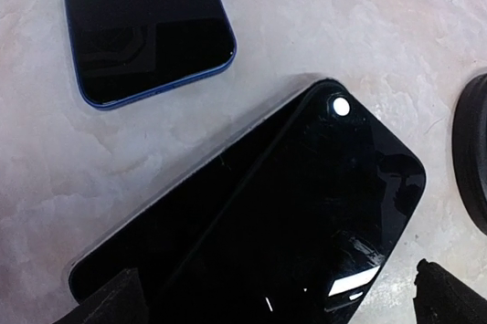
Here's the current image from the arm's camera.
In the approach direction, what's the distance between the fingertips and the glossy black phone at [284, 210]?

34 mm

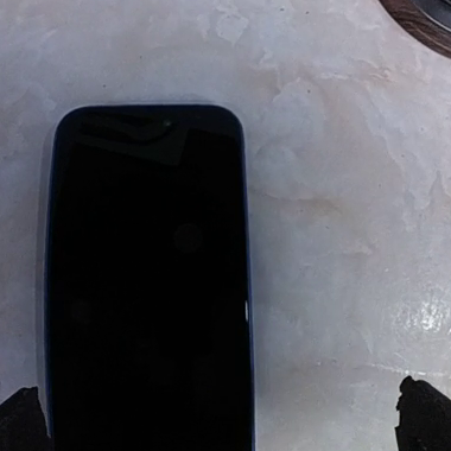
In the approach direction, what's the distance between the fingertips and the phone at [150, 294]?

48 mm

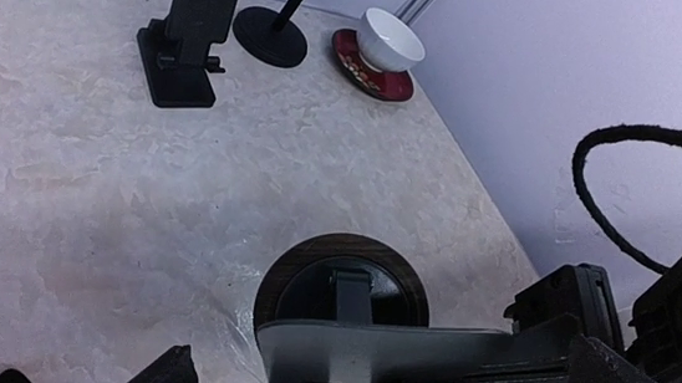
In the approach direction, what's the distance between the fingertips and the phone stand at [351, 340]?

14 mm

